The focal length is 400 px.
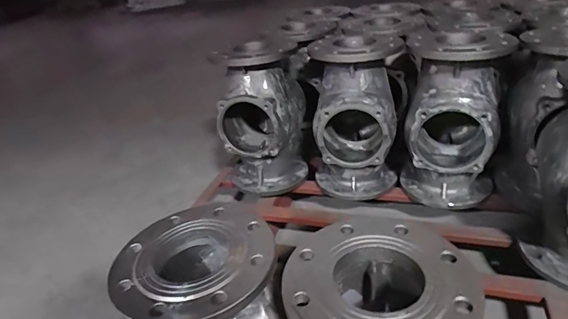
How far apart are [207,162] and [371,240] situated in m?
1.337

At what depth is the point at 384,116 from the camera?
88.6cm

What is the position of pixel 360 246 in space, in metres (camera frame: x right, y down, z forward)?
(0.095, 0.107, 0.491)

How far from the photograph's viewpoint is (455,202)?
0.929 m

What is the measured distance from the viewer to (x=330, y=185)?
40.77 inches

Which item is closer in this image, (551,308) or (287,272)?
(287,272)

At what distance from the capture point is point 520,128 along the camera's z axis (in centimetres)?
82.8

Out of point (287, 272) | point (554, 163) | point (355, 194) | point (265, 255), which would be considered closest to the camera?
point (287, 272)

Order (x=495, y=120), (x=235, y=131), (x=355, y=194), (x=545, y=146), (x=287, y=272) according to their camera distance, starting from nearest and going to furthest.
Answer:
(x=287, y=272)
(x=545, y=146)
(x=495, y=120)
(x=355, y=194)
(x=235, y=131)

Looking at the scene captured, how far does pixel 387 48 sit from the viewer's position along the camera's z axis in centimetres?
85.2

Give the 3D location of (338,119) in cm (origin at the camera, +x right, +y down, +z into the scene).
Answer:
(14.6, -10.9, 107.5)

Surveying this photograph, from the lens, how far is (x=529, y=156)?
82.1 centimetres

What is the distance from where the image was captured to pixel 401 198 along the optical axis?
3.350 ft

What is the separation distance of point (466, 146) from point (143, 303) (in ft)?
2.638

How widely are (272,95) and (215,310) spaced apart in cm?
59.9

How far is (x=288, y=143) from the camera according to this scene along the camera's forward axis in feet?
3.406

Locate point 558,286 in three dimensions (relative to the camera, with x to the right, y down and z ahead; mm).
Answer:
(476, 221, 692)

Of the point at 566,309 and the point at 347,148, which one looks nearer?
the point at 566,309

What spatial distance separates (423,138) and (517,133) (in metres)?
0.202

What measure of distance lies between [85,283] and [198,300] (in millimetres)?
696

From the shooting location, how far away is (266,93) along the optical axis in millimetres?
936

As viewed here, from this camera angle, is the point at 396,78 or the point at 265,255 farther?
the point at 396,78

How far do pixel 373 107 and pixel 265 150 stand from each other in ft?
0.943
